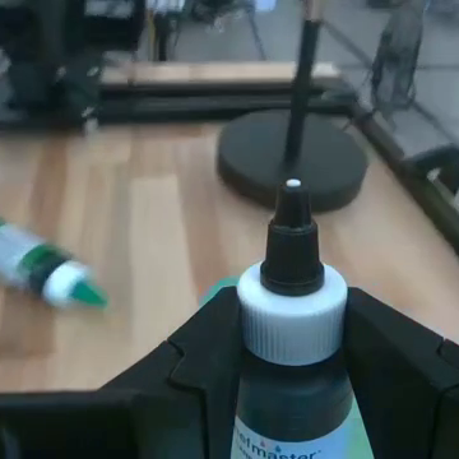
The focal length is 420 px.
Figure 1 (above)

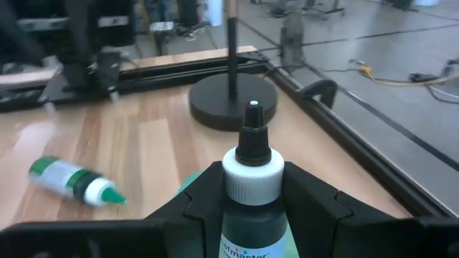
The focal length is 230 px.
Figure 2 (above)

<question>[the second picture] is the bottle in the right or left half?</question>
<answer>Left</answer>
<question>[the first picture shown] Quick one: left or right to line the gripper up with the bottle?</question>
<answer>Left</answer>
